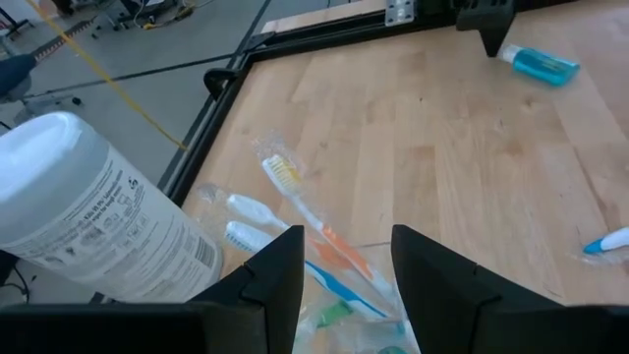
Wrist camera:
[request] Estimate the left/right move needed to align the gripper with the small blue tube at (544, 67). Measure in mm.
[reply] 275mm to the right
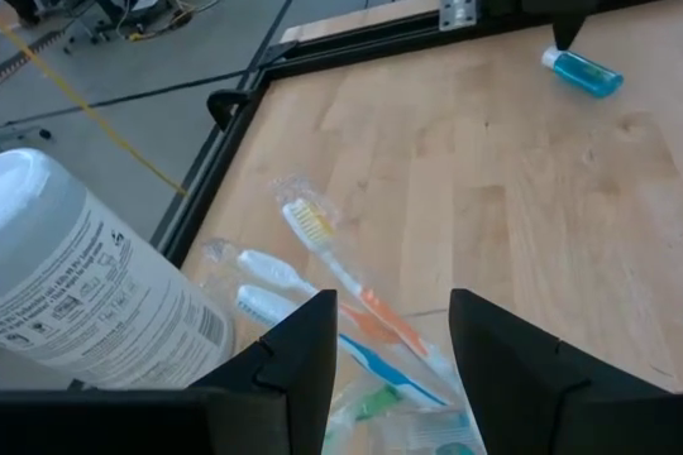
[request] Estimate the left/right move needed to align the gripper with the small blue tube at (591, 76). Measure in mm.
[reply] 233mm to the right
